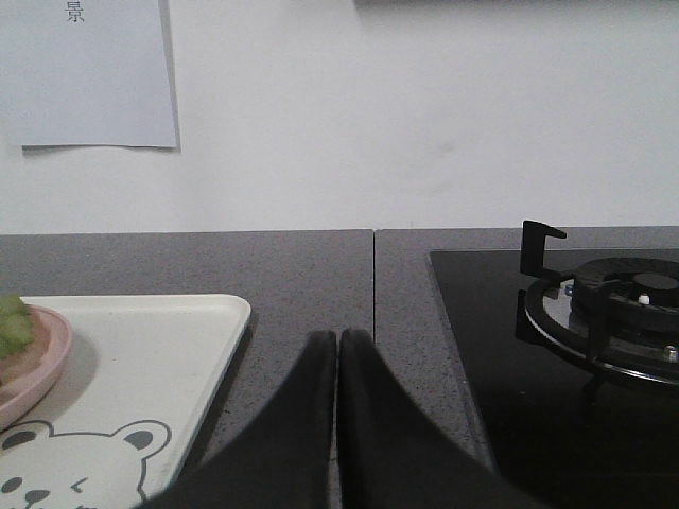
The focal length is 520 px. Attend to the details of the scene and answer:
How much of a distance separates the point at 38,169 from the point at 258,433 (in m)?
0.711

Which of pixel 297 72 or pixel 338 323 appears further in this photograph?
pixel 297 72

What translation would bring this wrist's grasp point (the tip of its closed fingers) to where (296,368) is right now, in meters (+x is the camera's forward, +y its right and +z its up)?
(-0.023, -0.008, 0.006)

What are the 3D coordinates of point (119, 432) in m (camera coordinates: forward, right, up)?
(0.304, -0.126, -0.112)

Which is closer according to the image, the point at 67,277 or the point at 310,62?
the point at 67,277

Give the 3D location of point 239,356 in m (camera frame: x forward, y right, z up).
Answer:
(0.383, -0.072, -0.087)

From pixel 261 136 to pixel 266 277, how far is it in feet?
0.673

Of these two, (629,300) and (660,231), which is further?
(660,231)

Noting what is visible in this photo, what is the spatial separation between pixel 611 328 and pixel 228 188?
1.527 feet

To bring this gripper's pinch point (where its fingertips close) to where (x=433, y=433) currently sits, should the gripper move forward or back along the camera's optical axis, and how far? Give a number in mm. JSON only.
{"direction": "back", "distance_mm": 44}

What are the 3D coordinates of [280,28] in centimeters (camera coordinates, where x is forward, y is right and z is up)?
(61.0, -6.7, 24.4)

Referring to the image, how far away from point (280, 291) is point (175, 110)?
292 millimetres

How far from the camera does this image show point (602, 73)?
1.985 feet

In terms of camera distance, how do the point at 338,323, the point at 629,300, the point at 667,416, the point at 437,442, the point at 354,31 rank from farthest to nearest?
the point at 354,31
the point at 338,323
the point at 629,300
the point at 667,416
the point at 437,442

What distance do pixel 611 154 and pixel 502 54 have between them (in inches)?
7.07

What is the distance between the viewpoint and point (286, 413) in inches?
3.18

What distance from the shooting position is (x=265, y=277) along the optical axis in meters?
0.530

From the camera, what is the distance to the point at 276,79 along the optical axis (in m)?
0.627

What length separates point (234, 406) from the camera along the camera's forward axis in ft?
1.061

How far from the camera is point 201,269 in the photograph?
0.555m

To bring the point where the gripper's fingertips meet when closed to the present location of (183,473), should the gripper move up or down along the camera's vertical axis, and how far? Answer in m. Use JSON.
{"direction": "down", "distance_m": 0.091}

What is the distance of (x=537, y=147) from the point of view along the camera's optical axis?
0.635 m

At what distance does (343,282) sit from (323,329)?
8.6cm

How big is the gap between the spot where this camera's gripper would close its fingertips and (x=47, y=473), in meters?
0.234

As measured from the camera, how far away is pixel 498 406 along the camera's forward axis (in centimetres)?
30.9

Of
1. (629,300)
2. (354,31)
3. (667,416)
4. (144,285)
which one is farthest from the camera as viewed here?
(354,31)

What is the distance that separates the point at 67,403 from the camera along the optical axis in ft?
1.090
